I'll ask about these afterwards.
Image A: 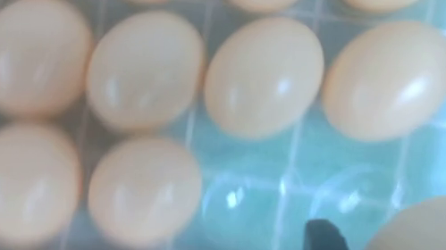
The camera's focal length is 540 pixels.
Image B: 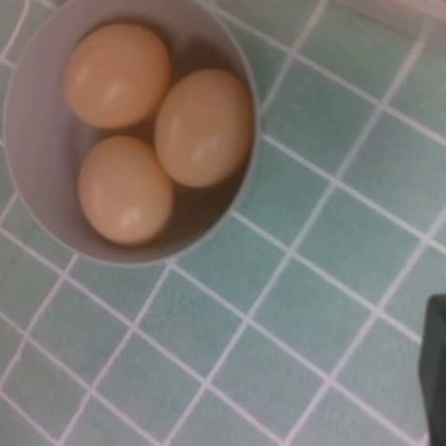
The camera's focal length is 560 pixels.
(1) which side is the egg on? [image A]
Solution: right
